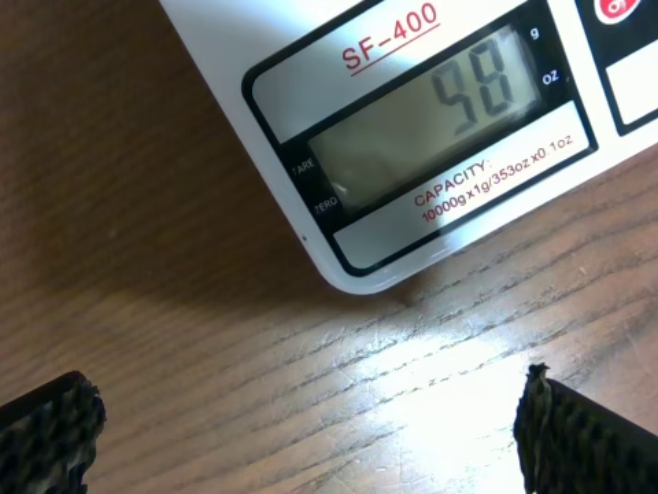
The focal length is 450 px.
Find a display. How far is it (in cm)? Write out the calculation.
Position in the image: (464, 98)
Edge pixels: (329, 178), (528, 62)
Size in pixels = sqrt((528 - 329)^2 + (178 - 62)^2) = 230 px
Actual size ≈ 5.2 cm
Depth = focal length * actual size / size in pixels = 450 * 5.2 / 230 = 10.2 cm
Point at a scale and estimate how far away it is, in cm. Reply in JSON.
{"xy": [427, 111], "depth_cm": 10.2}
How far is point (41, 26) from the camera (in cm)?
11.7
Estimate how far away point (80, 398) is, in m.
0.093
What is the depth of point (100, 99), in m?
0.121
